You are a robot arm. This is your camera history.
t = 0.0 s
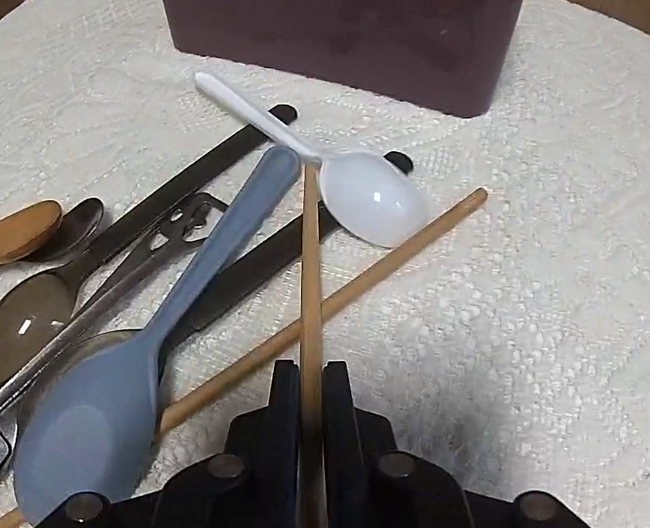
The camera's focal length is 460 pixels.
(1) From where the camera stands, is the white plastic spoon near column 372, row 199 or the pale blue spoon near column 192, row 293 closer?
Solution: pale blue spoon
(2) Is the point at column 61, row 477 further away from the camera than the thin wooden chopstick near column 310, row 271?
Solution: No
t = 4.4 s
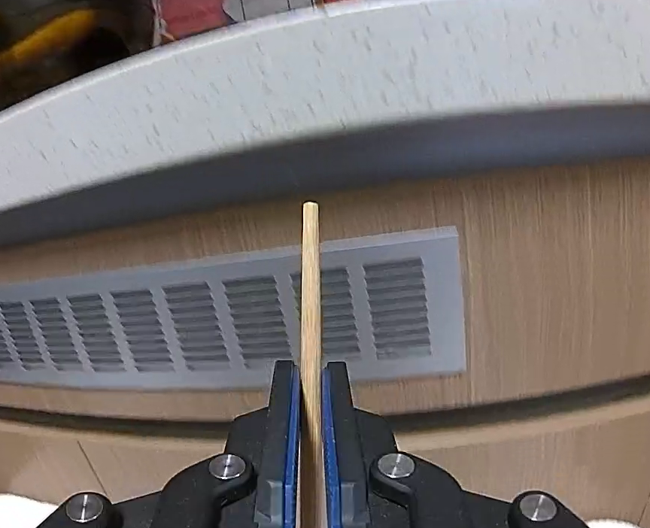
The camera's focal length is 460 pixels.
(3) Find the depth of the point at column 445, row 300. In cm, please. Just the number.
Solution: 22.9
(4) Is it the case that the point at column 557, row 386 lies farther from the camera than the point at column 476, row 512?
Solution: Yes
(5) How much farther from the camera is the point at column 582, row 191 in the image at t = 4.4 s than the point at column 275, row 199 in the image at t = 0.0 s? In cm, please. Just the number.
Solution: 3.6
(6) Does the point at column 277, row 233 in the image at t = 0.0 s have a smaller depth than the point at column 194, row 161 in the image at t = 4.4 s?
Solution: Yes
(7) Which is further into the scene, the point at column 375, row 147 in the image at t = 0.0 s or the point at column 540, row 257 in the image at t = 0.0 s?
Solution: point at column 375, row 147 in the image at t = 0.0 s
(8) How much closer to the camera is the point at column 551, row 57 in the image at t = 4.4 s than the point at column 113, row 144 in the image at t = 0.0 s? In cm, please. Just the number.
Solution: 2.4
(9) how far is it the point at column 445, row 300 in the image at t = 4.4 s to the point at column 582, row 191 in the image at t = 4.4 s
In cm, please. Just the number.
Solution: 8.9
